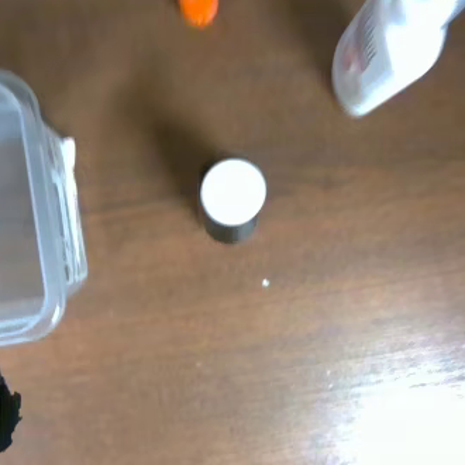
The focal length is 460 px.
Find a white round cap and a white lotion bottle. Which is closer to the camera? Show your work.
White round cap: pixel (233, 185), depth ≈ 21.0 cm
White lotion bottle: pixel (392, 40), depth ≈ 23.2 cm
Comparison: 21.0 < 23.2
Answer: white round cap
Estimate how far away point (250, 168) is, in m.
0.21
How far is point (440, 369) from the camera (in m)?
0.33
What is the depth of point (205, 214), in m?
0.22
